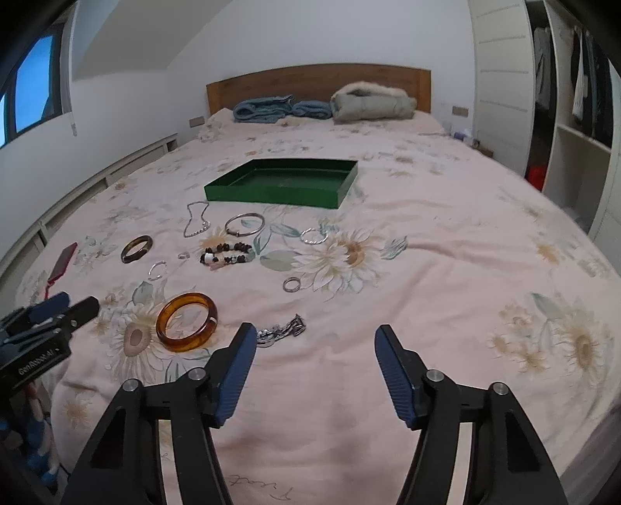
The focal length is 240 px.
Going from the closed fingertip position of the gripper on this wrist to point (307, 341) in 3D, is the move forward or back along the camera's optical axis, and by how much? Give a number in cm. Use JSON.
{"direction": "forward", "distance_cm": 8.7}

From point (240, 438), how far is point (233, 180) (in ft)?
1.84

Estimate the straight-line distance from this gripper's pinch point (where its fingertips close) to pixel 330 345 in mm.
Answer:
92

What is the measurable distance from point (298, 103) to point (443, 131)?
100.0 cm

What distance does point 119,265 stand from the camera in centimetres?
33.5

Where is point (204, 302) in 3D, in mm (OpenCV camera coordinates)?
(-129, 42, 253)

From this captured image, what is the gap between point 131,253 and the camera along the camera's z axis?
35.9cm

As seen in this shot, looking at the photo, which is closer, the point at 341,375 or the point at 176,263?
the point at 341,375

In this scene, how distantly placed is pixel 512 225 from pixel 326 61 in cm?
186.4

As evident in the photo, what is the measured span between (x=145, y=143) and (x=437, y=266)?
2.21 m

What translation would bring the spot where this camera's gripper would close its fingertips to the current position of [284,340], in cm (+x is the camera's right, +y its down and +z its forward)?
(-3.1, 3.4, 8.9)

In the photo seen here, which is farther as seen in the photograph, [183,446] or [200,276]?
[200,276]

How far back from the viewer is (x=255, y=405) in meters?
0.17

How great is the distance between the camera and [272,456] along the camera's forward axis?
0.458 feet

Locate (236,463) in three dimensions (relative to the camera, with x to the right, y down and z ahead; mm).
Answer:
(-63, 157, 133)

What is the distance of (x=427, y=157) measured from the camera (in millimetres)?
674

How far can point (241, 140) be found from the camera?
114.6 centimetres

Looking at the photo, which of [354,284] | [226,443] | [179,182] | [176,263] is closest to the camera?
[226,443]

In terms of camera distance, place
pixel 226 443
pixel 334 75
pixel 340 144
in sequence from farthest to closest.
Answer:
pixel 334 75
pixel 340 144
pixel 226 443

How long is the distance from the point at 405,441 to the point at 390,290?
6.26 inches

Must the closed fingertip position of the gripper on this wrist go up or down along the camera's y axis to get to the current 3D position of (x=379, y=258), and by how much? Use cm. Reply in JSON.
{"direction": "up", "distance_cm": 4.4}

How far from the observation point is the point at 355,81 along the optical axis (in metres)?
1.44

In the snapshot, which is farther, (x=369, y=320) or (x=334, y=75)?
(x=334, y=75)

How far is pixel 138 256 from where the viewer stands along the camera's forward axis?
348mm

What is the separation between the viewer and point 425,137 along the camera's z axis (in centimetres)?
100.8

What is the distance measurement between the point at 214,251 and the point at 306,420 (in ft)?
0.87

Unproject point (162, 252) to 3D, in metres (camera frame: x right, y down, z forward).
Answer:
(-0.263, -0.021, 0.348)
